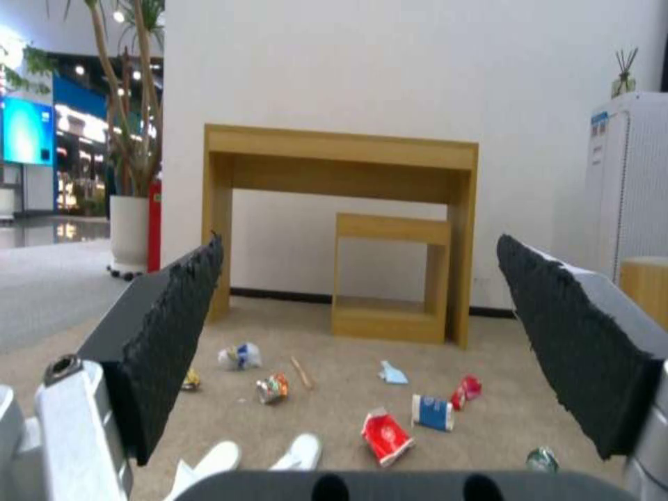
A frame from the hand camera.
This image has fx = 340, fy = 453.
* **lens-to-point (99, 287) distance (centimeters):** 219
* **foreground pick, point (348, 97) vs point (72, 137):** point (348, 97)
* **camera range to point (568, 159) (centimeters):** 216
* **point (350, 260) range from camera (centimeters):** 221
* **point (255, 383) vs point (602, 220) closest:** point (255, 383)
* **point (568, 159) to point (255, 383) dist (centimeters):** 218
